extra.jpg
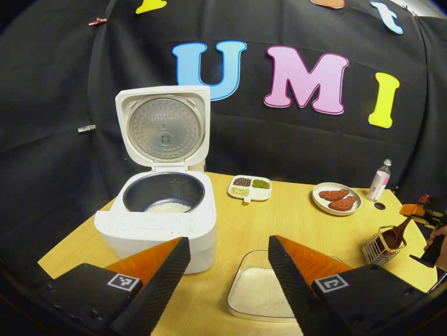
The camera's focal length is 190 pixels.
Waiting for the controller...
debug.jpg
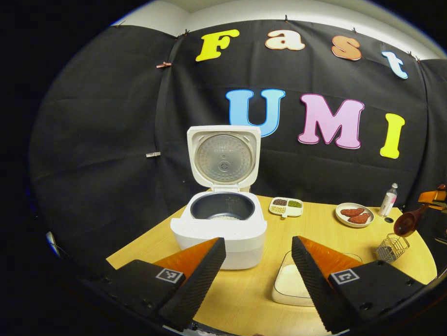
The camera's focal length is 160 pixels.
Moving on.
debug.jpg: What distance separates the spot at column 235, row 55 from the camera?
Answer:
70.8 centimeters
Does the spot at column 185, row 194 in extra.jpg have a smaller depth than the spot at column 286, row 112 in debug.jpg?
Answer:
Yes
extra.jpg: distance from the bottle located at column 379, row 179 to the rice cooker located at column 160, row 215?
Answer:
75.6 centimeters
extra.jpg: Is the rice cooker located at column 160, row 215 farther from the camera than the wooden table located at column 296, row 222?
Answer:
No
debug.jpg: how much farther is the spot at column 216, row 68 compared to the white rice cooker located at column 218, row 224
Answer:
45.4 centimeters
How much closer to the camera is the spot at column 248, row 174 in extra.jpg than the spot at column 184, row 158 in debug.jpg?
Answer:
16.2 centimeters
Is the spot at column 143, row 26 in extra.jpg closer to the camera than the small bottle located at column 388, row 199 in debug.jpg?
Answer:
No
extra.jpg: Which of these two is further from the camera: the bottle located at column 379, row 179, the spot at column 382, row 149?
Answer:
The spot at column 382, row 149
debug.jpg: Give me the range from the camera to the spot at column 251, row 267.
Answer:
36.3 centimeters
